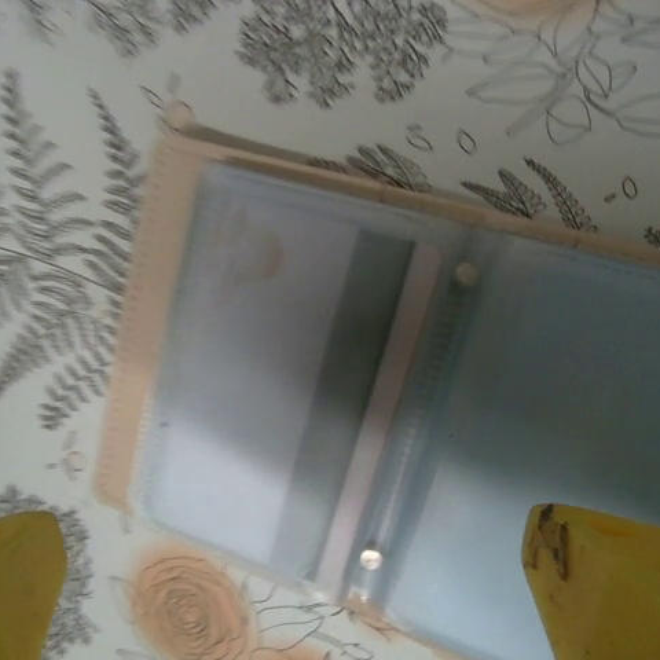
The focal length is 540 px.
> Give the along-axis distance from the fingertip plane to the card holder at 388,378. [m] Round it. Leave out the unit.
0.04
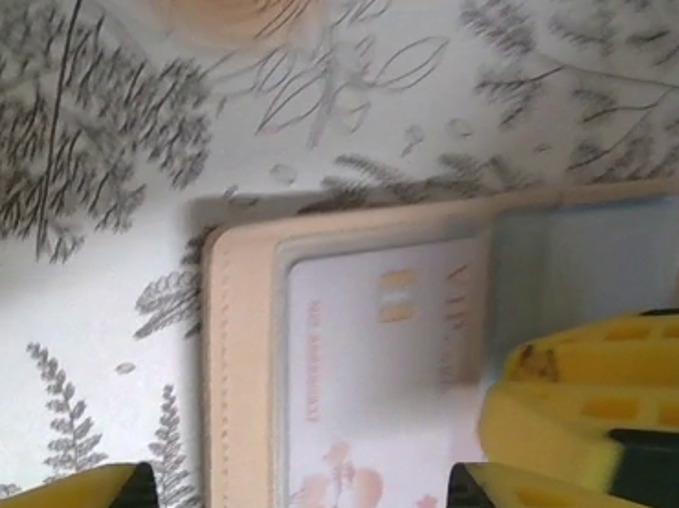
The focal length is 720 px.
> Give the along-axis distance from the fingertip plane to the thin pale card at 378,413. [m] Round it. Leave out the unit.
0.06
